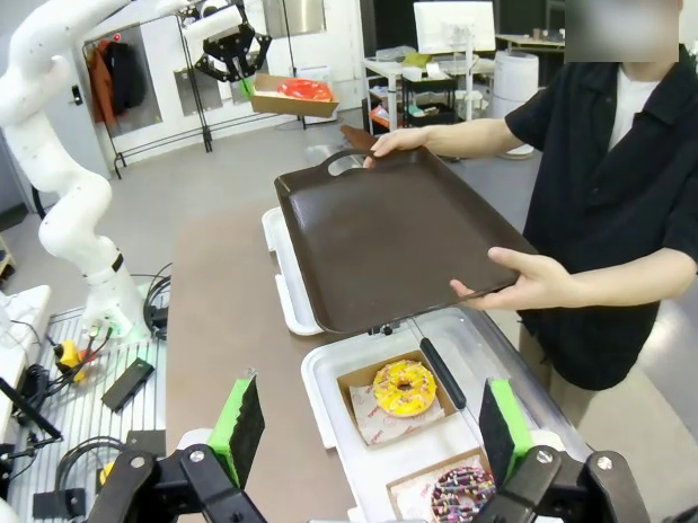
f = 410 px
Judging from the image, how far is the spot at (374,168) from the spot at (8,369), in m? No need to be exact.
1.04

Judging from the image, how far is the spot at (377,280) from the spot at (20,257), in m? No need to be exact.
3.70

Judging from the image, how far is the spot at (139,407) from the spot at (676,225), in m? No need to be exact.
1.04

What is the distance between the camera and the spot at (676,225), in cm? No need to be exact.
42

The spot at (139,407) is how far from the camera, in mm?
791

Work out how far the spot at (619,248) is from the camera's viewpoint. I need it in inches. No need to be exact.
20

